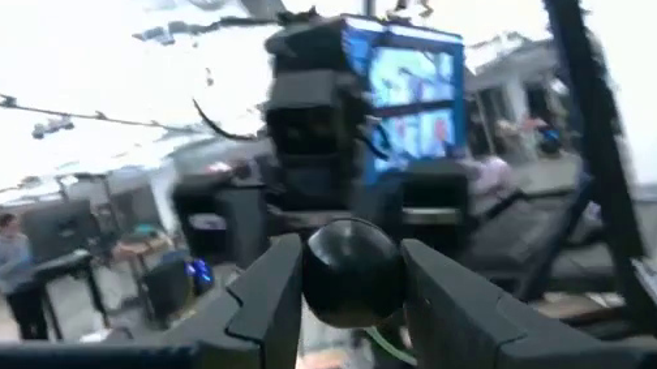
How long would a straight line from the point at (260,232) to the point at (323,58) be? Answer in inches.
5.1 in.

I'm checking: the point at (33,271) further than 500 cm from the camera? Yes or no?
No.

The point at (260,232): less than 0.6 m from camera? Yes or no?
Yes.

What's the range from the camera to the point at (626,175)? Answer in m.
0.584 m.

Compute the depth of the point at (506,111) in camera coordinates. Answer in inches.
165.6 in.

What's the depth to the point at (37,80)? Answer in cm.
391.2 cm.

